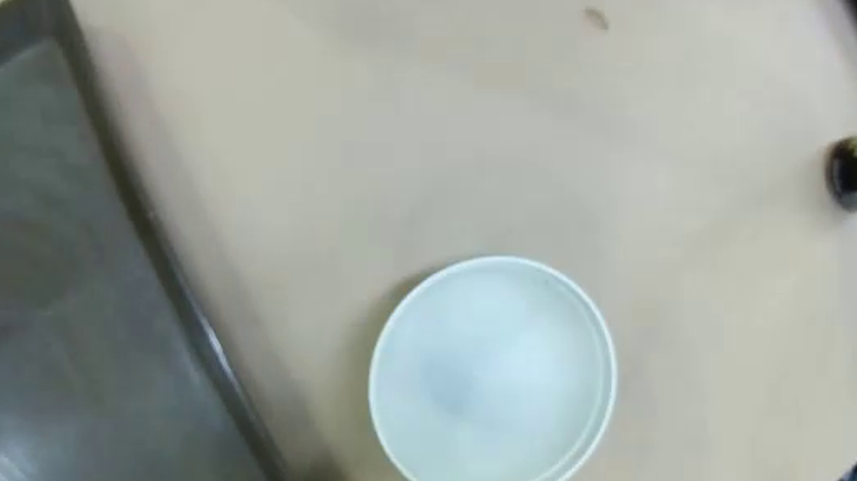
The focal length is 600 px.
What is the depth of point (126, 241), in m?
0.278
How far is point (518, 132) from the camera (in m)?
0.295
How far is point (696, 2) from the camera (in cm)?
29.3
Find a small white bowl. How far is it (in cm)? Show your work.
Location: (495, 364)
Opposite edges: (369, 382), (615, 382)
Apparent size = 615 - 369 = 246 px
Real size ≈ 12.0 cm
Depth = focal length · real size / apparent size = 600 · 12.0 / 246 = 29.3 cm
